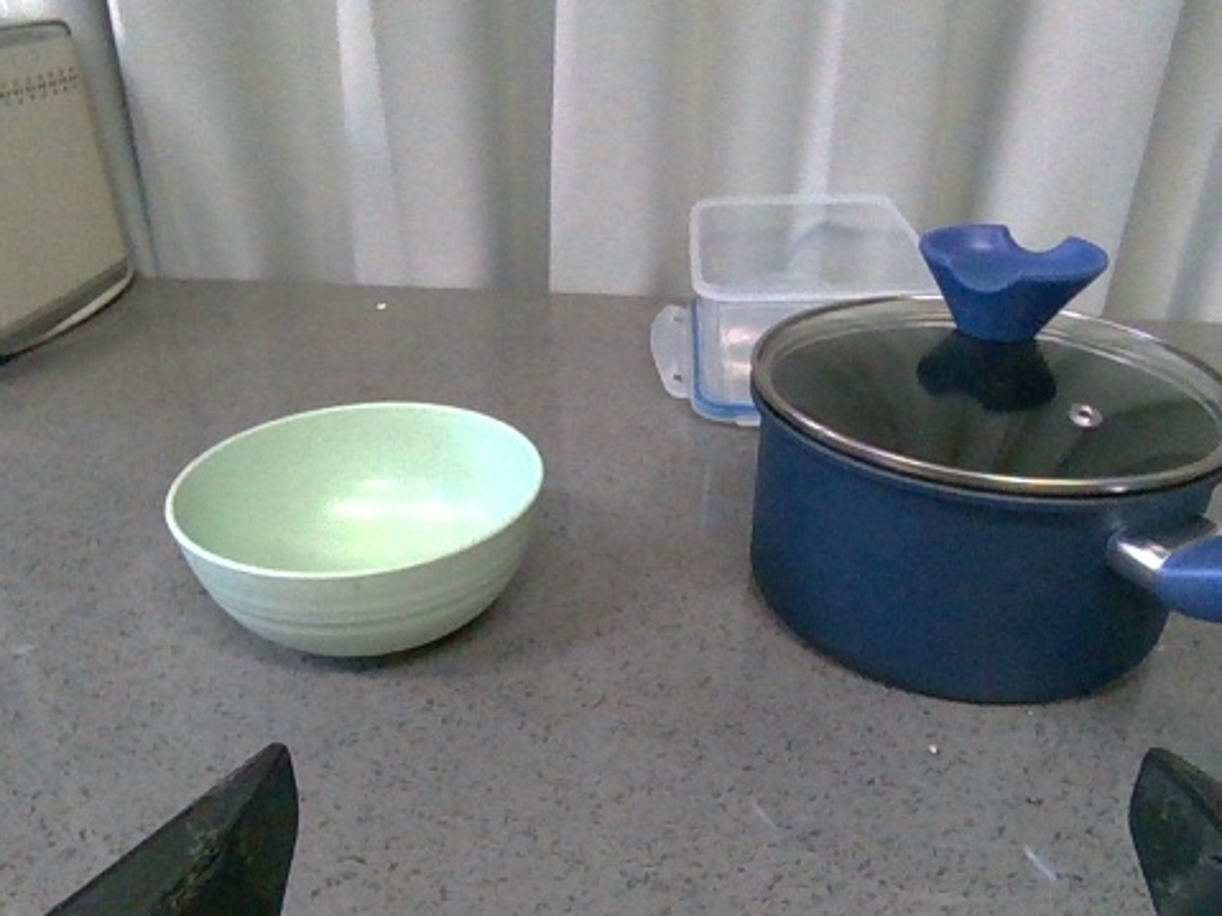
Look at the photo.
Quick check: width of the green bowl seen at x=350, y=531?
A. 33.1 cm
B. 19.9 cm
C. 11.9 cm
C
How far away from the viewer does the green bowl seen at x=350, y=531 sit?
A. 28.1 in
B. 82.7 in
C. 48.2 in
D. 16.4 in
D
